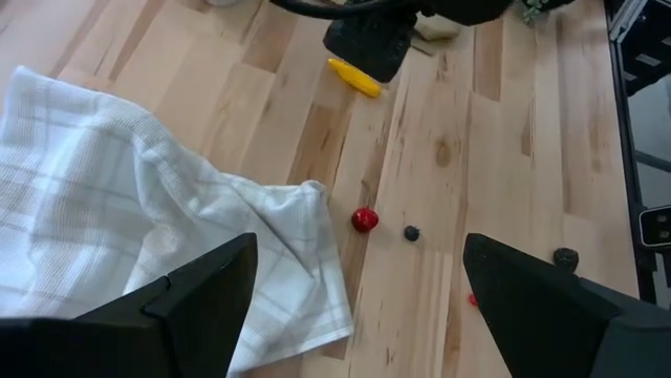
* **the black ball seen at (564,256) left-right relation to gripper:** right
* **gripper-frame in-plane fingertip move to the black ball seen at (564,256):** right 0.225 m, down 0.127 m
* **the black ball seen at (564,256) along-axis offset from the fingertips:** 0.210 m
